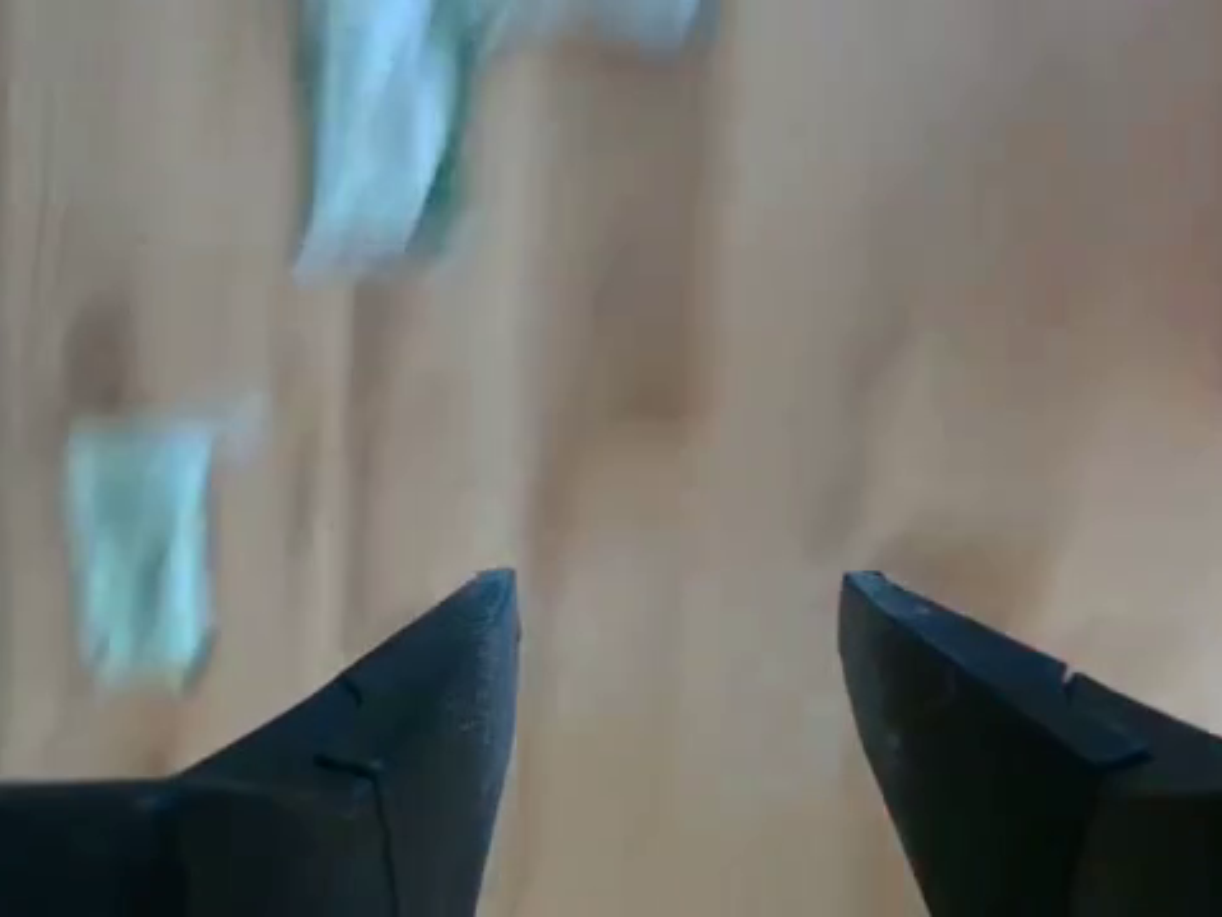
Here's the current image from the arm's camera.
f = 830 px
need width of the tiny paper scrap at (136, 462)
I need it in millimeters. Roughly is fine. Say it as you would aloud.
=> thirty-six millimetres
Where along the depth axis is the tiny paper scrap at (136, 462), counting from the camera? I need it in millimeters. Roughly is fine. Say it as you would aloud.
=> two hundred ten millimetres
How long is the tiny paper scrap at (136, 462) from one end to the other? I need it in millimeters. Roughly is fine. Say it as you would aloud.
=> sixty-nine millimetres
